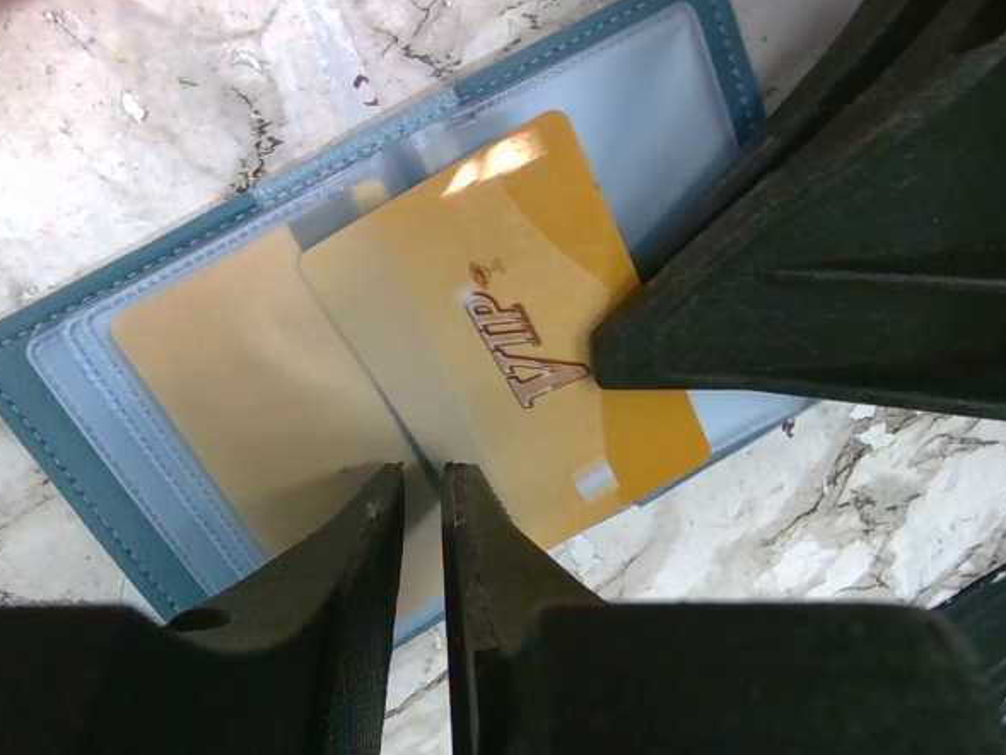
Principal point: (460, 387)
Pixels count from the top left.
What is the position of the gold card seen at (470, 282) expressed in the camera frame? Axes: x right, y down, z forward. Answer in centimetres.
(0.2, -2.0, 14.0)
